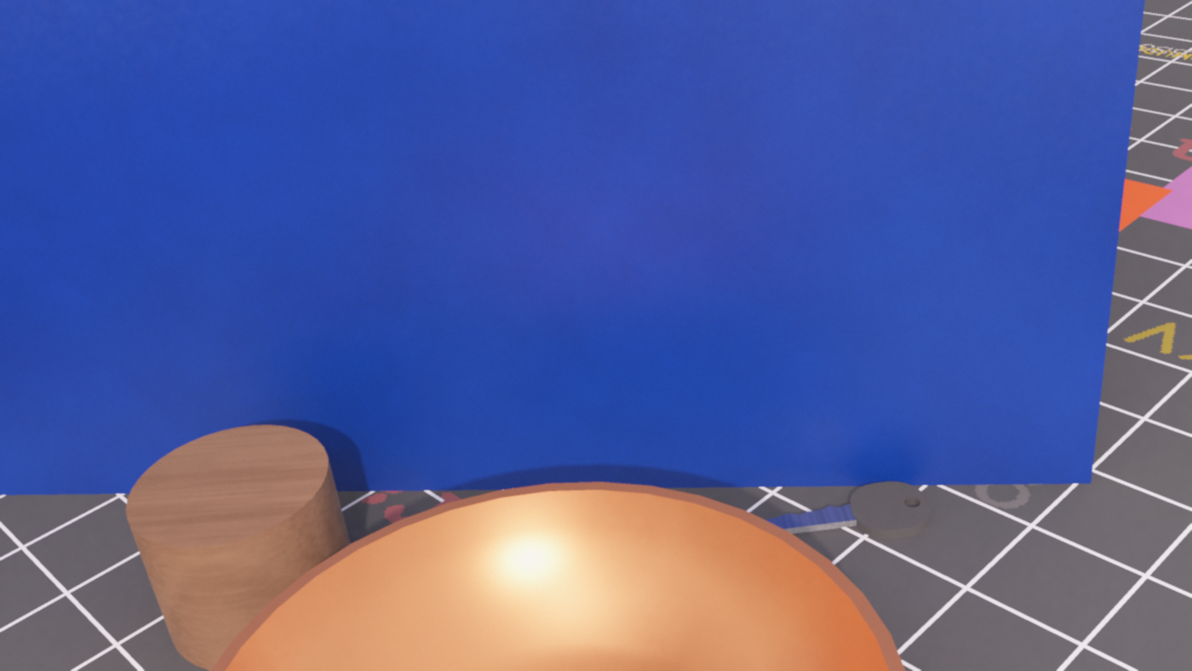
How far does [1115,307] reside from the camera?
409 mm

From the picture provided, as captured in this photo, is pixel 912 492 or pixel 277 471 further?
pixel 912 492

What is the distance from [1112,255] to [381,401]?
189 millimetres

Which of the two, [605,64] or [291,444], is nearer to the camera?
[605,64]

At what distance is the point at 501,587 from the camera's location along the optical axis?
29.7cm

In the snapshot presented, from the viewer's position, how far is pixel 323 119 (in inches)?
12.14

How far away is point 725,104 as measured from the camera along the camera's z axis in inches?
11.59

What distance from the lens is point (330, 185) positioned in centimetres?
31.7

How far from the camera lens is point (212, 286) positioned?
337 millimetres

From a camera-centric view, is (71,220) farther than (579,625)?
Yes

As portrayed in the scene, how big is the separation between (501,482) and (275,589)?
79 mm

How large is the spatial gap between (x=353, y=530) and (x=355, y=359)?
0.157ft

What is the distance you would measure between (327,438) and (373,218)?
0.072 metres

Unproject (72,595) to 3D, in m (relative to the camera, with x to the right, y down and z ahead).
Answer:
(-0.139, 0.069, 0.341)

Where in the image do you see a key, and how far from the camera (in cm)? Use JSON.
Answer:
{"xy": [868, 513], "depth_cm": 33.1}

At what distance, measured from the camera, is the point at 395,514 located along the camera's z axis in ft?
1.168

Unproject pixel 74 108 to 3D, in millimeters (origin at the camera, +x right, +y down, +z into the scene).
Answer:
(-128, -56, 315)

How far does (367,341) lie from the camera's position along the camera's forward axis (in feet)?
1.116
